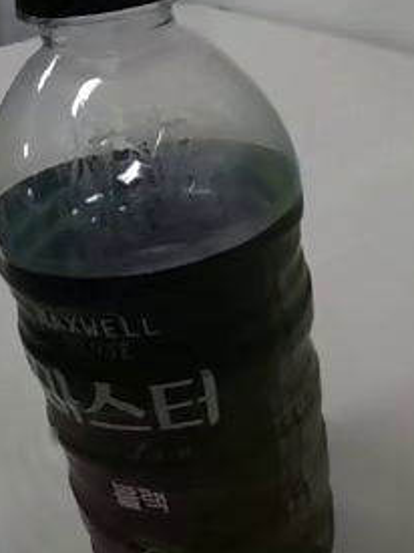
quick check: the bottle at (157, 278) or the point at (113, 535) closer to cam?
The bottle at (157, 278).
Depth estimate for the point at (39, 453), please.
That's 29.3 centimeters.
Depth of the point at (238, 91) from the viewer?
It's 16.1 centimeters away.
